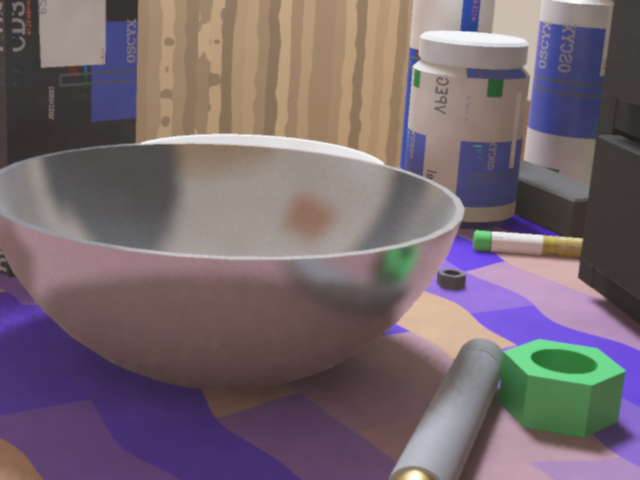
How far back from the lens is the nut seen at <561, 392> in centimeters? 39.5
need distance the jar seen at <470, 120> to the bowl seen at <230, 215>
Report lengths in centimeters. 18.5
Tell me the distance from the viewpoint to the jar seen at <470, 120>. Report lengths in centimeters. 64.2
